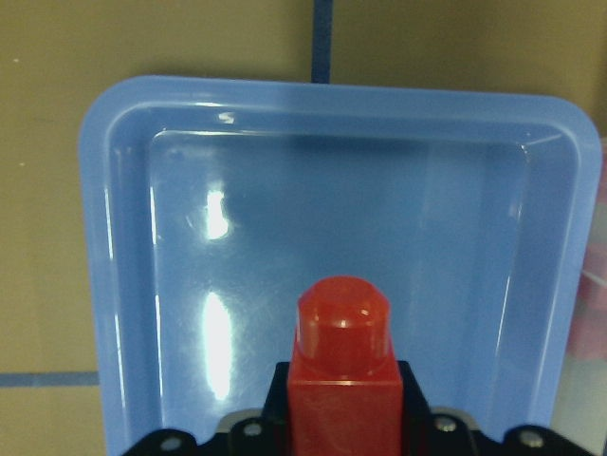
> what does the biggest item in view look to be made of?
It looks like smooth, glossy plastic.
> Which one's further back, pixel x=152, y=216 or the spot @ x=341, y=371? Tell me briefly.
pixel x=152, y=216
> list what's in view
blue tray, red piece, black gripper parts, blurry reddish item at right
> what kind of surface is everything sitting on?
tan surface with dark blue lines
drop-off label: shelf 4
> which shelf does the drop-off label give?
shelf 4
